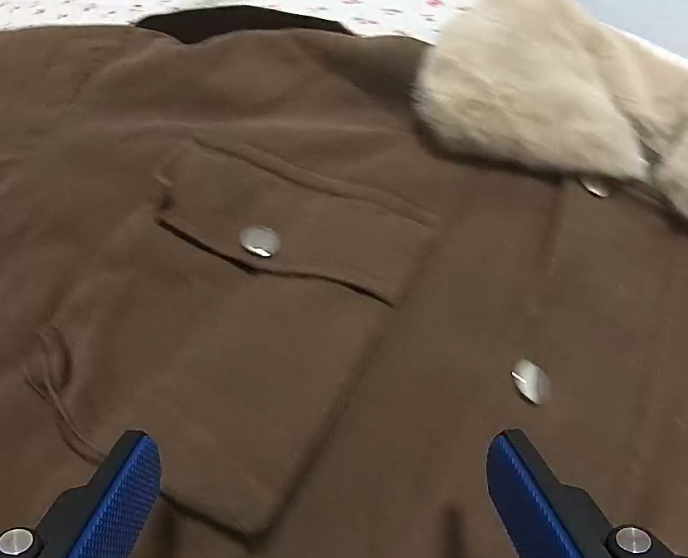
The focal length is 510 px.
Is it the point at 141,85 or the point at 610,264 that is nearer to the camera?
the point at 610,264

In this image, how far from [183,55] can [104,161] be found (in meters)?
0.09

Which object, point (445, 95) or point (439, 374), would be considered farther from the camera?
point (445, 95)

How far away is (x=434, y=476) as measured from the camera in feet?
0.50

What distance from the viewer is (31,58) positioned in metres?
0.27

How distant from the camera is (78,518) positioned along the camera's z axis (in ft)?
0.23

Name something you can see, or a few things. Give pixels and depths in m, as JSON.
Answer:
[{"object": "cream fur collar", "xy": [611, 108], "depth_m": 0.228}, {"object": "brown coat", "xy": [321, 299], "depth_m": 0.185}, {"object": "flap pocket", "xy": [287, 234], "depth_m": 0.206}]

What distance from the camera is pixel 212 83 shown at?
260 mm

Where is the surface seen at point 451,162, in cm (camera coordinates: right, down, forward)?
(5.0, -5.5, 23.3)

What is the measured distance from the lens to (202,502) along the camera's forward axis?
0.472ft

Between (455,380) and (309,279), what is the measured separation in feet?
0.21

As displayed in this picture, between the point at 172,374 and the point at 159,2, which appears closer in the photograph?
the point at 172,374

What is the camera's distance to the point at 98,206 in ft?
0.69

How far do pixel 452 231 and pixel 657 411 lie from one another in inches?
4.29

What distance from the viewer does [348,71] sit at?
26.8 centimetres

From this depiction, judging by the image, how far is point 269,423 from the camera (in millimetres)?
156

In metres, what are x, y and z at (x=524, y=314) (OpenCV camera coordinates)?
(0.068, 0.013, 0.186)
